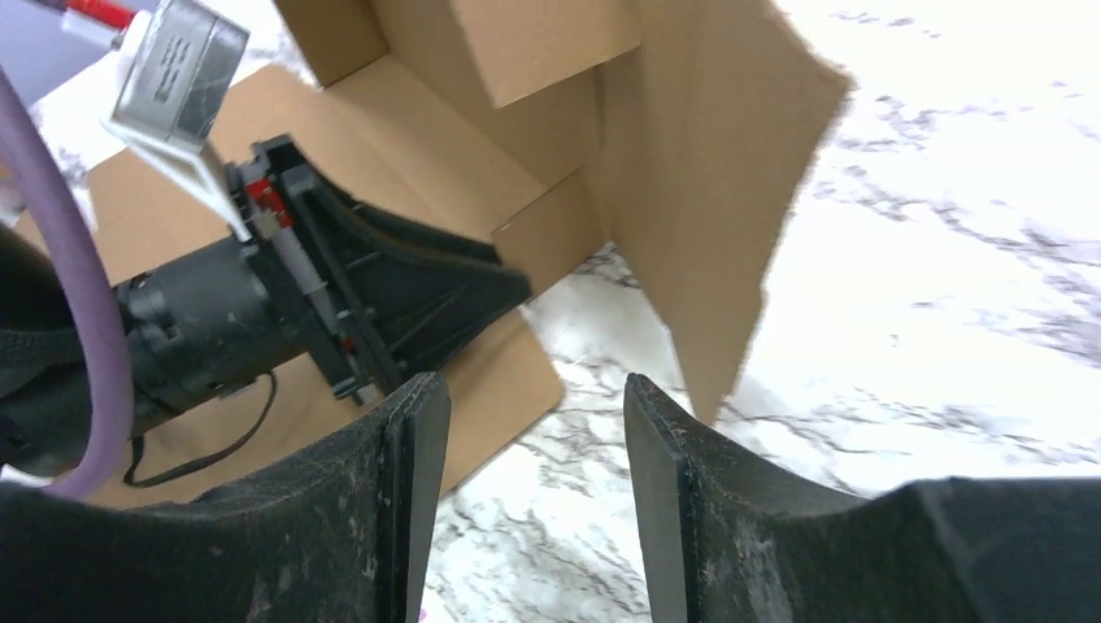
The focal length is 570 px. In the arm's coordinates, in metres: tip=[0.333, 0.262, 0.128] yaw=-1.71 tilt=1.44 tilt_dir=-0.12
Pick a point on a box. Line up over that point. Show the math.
Box: at (556, 126)
Spot straight below the gripper: (582, 496)
Offset right in the picture ≈ 0.000 m
Offset up in the picture ≈ 0.157 m
Picture right, in the arm's axes = (cos(yaw), sin(yaw)) = (cos(-1.71), sin(-1.71)) = (-0.139, -0.990)
Picture up, in the arm's axes = (-sin(yaw), cos(yaw)) = (0.990, -0.139)
Move = offset right * picture right + offset up * picture up = 0.000 * (-0.139, -0.990) + 0.157 * (0.990, -0.139) = (0.155, -0.022) m
Goal = tip + move = (0.333, 0.262) + (0.155, -0.022) = (0.488, 0.240) m
Length of the move = sqrt(0.155^2 + (-0.022)^2) = 0.157 m
Already lined up (within 0.02 m)? 0.157 >= 0.02, so no
